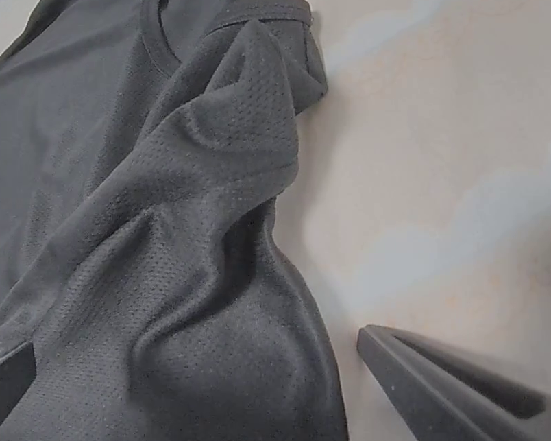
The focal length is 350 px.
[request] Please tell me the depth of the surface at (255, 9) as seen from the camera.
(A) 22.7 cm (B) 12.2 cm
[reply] B
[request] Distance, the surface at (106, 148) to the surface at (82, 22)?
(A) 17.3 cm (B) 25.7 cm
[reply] A
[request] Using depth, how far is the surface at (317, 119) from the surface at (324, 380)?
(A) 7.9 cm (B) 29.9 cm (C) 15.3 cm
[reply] A
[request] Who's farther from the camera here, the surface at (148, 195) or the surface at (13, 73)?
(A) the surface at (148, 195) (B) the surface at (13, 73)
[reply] B
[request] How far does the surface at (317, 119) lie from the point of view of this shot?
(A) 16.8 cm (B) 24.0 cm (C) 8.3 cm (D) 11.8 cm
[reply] D
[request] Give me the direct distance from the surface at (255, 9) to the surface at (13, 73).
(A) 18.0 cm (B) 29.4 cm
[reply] B
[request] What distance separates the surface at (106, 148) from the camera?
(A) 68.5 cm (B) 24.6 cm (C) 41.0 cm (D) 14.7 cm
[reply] D
